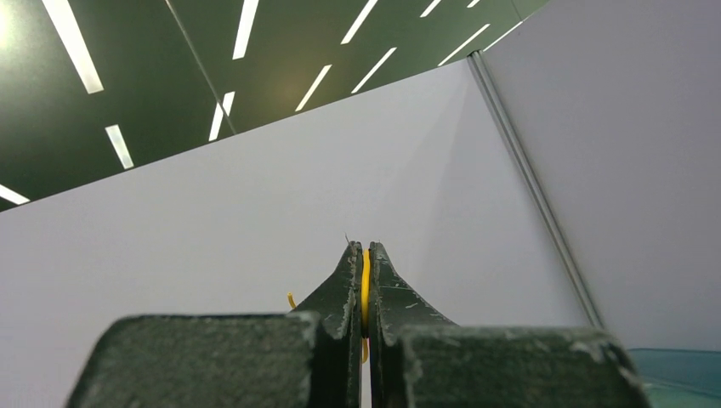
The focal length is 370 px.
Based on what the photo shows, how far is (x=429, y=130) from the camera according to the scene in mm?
896

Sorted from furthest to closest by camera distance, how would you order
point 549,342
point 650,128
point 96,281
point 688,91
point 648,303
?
point 648,303 > point 650,128 > point 688,91 > point 96,281 > point 549,342

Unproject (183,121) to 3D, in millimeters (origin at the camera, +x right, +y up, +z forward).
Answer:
(-1463, 656, 2912)

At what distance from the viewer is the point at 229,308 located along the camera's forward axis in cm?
63.8

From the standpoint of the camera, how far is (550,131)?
3.020ft

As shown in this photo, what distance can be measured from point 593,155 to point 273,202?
2.425 feet

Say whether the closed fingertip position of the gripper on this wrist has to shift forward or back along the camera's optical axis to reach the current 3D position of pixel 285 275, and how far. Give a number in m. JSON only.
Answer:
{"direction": "forward", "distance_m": 0.541}

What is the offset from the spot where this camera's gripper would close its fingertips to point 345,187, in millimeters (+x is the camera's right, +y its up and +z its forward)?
(-44, 54, 625)

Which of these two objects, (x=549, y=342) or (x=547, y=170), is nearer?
(x=549, y=342)

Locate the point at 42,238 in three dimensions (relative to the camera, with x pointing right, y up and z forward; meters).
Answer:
(-0.482, -0.051, 0.541)

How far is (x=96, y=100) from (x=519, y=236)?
8.266 ft

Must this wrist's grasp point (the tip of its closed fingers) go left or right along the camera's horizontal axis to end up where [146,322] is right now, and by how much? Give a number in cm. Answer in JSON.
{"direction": "left", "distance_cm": 2.1}

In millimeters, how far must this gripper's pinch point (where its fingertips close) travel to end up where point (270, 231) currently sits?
572

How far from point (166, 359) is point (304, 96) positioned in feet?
12.48

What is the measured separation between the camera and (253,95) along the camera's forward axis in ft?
10.34

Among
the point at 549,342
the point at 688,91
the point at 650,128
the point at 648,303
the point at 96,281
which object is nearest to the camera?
the point at 549,342

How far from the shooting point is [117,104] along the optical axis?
2.36 meters

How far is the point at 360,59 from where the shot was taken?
349.3 cm

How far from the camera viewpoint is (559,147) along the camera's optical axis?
0.92 meters

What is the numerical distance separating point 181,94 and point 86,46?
0.74 metres

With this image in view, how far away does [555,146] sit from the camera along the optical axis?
36.55 inches

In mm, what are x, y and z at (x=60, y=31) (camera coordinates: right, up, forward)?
(-1441, 816, 1712)

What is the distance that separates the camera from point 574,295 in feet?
3.37

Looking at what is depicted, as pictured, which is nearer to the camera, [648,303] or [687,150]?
[687,150]

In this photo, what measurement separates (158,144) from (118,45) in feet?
3.83

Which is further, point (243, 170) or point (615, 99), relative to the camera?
point (615, 99)

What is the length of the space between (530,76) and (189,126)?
2.83 metres
